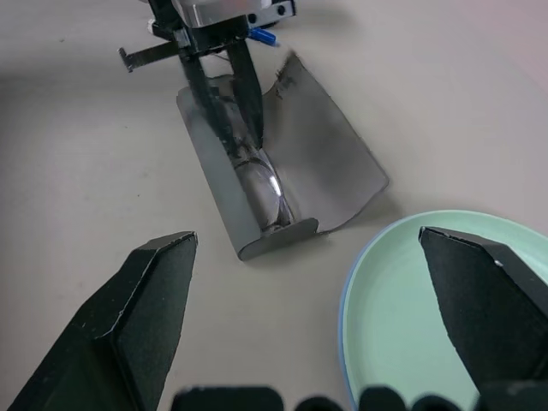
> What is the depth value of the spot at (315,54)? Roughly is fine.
Close to 13in.
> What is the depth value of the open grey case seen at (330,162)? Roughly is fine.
Close to 10in.
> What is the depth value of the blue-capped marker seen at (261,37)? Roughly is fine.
Close to 13in.
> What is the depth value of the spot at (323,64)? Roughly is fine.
Close to 13in.
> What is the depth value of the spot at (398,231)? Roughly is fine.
Close to 9in.
